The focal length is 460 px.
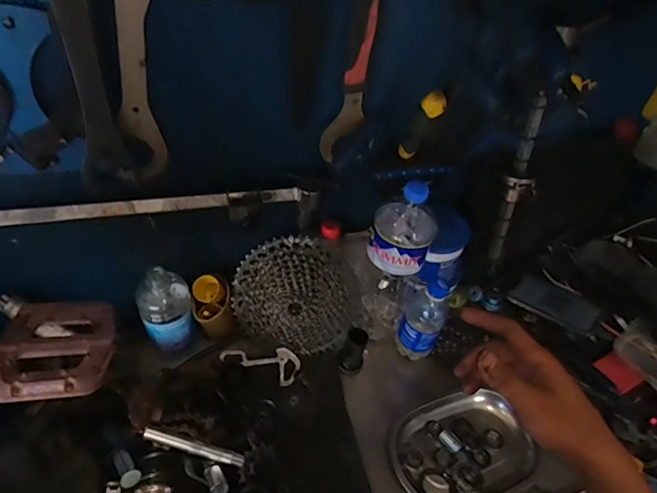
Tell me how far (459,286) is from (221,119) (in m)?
0.525

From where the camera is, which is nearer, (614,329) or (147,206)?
(147,206)

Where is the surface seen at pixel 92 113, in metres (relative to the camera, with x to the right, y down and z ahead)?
(-0.250, -0.140, 0.493)

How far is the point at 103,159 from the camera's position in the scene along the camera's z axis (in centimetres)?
53.3

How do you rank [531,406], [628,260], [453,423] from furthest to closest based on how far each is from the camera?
[628,260], [453,423], [531,406]

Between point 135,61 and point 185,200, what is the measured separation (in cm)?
17.6

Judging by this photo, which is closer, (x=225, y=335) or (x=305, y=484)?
(x=305, y=484)

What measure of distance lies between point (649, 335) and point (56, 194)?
0.870 metres

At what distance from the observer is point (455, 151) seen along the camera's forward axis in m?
0.655

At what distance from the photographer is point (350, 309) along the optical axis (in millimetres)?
737

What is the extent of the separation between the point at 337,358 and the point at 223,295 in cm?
20.8

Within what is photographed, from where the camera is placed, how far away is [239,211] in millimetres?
613

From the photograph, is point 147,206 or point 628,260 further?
point 628,260

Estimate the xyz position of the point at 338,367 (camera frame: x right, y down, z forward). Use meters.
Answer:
(0.016, 0.194, 0.743)

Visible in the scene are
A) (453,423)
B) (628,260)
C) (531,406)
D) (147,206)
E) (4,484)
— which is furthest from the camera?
(628,260)

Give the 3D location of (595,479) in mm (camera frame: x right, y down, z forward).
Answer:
(222, 194, 387)

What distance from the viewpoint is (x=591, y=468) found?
0.387m

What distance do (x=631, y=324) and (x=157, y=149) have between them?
30.57 inches

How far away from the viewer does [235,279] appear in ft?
2.339

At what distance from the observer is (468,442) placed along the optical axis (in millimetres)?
671

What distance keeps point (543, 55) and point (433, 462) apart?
1.732 feet

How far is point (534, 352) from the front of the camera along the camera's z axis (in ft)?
1.403

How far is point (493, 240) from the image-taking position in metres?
0.792
